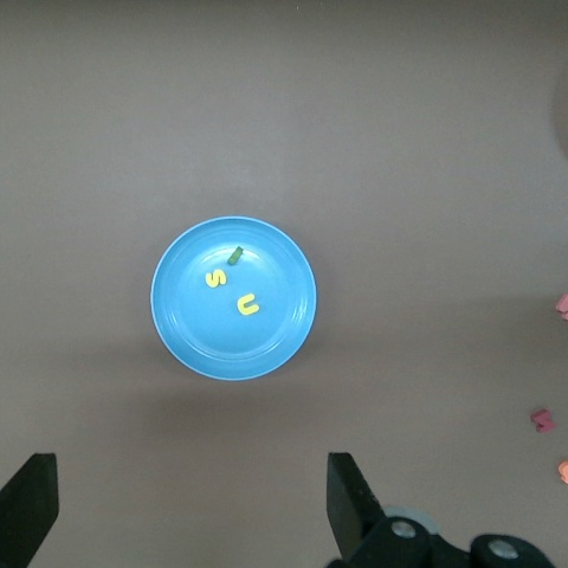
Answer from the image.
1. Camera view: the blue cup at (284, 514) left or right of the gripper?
can't see any blue cup
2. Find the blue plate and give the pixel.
(184, 330)
